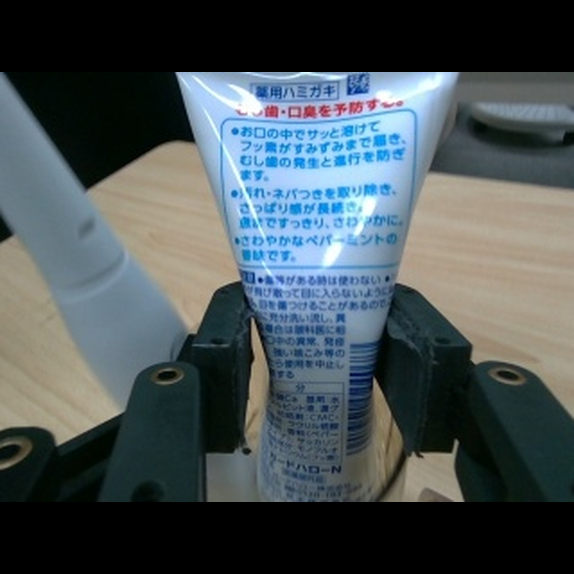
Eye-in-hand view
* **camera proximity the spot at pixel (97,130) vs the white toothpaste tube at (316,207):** The white toothpaste tube at (316,207)
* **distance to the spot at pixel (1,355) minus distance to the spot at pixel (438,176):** -83mm
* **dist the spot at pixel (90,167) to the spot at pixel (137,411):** 1153mm
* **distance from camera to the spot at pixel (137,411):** 61mm
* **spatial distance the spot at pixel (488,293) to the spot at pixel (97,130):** 1087mm
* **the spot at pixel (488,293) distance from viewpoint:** 252mm
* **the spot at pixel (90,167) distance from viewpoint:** 1038mm
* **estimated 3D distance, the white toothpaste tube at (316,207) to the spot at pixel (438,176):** 322mm
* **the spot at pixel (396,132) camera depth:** 78mm
